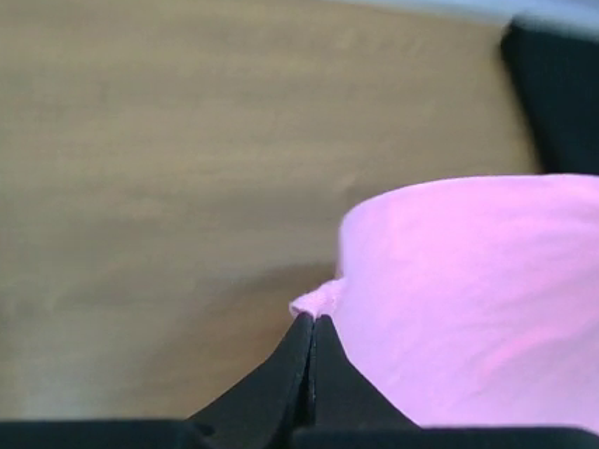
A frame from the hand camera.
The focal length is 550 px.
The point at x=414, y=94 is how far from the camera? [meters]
Its depth is about 0.574 m.
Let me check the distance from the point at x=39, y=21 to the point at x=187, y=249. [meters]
About 0.214 m.
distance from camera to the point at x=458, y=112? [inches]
Somewhere near 23.2 in.
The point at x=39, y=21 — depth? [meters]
It's about 0.450 m away.
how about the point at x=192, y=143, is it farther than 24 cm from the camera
Yes
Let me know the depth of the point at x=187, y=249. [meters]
0.421 m.
